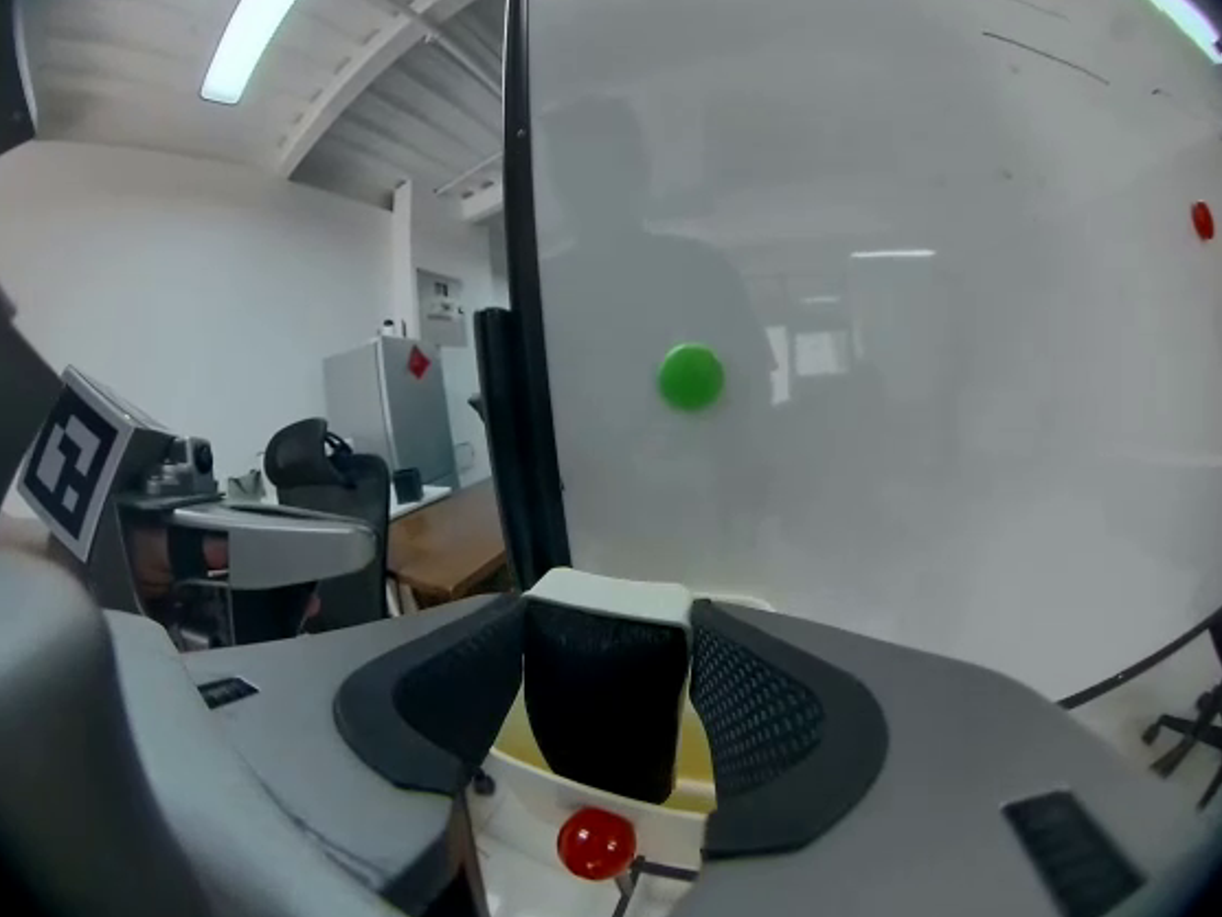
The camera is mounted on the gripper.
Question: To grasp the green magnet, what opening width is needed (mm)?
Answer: 36 millimetres

